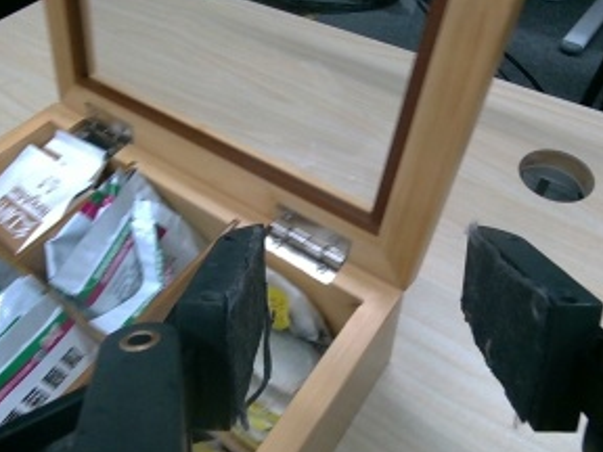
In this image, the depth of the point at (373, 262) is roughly 182 mm.
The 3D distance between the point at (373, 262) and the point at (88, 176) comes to 154 mm.
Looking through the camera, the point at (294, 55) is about 414 mm away.
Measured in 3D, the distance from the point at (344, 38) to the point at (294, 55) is 52 mm.
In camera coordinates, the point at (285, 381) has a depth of 183 mm.
